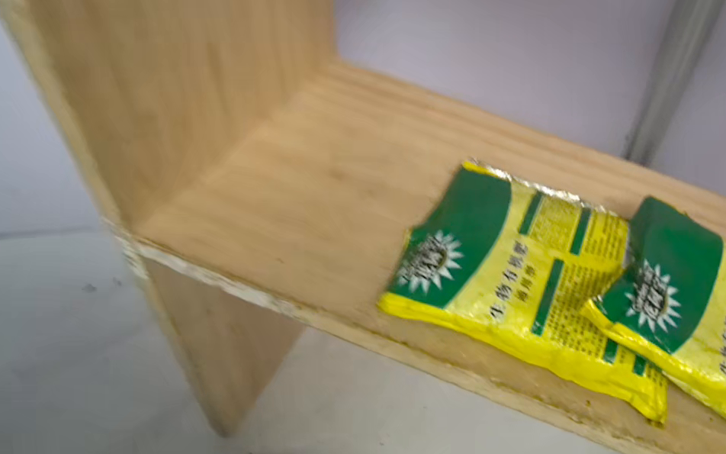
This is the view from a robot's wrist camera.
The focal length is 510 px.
Would point (650, 48) be farther from the viewpoint than point (309, 259)? Return a boolean.
Answer: true
Length of the straight line joining point (514, 169) and point (356, 294)?
Answer: Point (514, 169) and point (356, 294) are 13.5cm apart.
How far does point (403, 303) lie from the point of view of this shot?
Answer: Point (403, 303) appears at a camera distance of 23.7cm.
